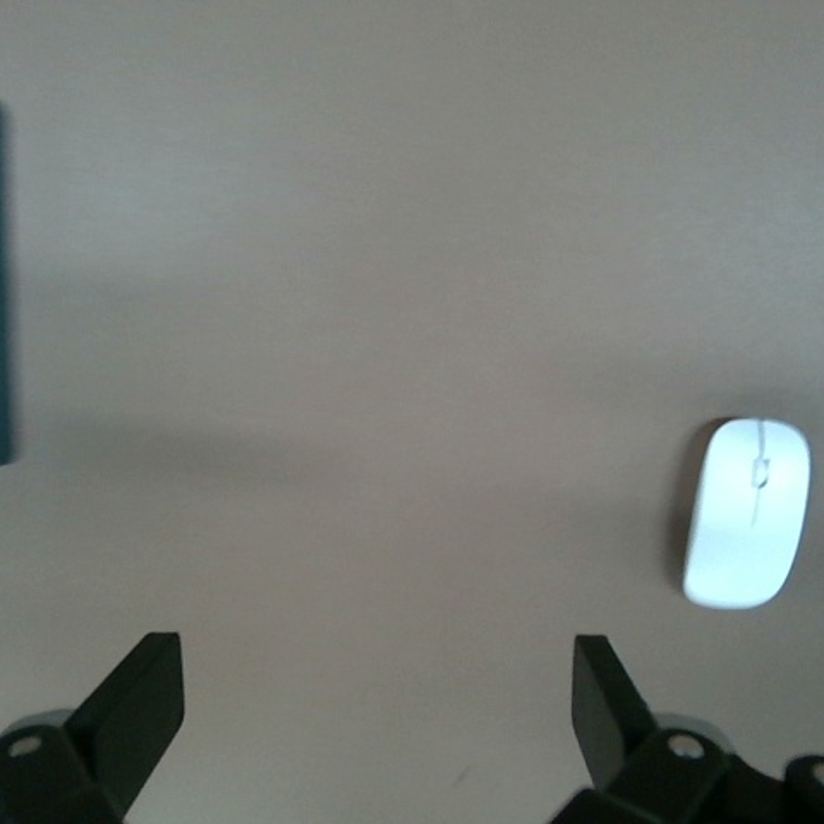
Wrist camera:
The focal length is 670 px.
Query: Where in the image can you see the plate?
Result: The camera can't see the plate from here.
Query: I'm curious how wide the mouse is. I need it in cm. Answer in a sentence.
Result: The mouse has a width of 5.9 cm.
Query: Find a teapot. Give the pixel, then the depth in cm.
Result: There isn't a teapot in this view.
